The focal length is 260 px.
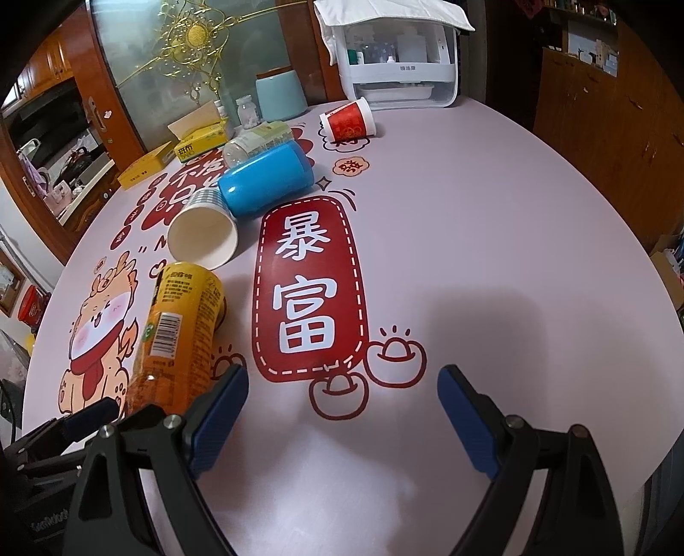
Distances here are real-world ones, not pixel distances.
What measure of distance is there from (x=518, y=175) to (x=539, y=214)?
3.50 inches

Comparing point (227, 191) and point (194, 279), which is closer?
point (194, 279)

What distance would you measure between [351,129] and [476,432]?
40.8cm

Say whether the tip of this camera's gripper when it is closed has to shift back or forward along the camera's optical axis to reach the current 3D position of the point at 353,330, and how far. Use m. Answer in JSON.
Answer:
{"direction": "forward", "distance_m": 0.060}

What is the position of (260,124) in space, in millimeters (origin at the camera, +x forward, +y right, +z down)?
(534, -207, -429)

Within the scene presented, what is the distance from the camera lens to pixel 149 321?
0.15 m

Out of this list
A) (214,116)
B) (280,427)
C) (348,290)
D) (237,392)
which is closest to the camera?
(237,392)

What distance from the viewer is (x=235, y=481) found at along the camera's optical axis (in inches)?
5.31

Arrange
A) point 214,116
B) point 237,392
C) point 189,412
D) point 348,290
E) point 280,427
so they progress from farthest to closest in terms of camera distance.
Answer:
point 214,116, point 348,290, point 280,427, point 237,392, point 189,412

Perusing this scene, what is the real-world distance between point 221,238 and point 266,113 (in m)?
0.46

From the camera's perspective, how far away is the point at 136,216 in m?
0.38

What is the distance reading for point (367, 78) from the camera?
0.39 meters

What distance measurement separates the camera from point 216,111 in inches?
17.25

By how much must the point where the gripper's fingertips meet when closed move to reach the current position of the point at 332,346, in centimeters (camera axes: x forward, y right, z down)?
(5.5, -0.9, 0.1)

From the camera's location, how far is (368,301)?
7.94 inches

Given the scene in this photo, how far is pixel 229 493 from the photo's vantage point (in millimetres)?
129

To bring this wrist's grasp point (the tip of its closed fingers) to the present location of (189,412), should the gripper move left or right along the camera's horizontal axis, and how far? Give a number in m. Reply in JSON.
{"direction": "left", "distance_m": 0.055}

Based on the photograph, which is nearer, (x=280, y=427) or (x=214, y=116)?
(x=280, y=427)

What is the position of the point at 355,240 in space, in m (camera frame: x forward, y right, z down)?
(0.241, 0.012, -0.051)

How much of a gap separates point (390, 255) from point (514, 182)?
8.90 inches

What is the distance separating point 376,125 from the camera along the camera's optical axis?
15.98 inches

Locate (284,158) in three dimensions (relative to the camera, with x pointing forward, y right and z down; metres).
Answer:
(0.252, -0.064, -0.148)

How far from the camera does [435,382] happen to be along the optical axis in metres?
0.16

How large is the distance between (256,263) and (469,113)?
56.2cm

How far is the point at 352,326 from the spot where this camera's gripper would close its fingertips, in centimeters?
6.4

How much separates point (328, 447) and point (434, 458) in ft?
0.22

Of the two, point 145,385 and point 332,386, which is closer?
point 145,385
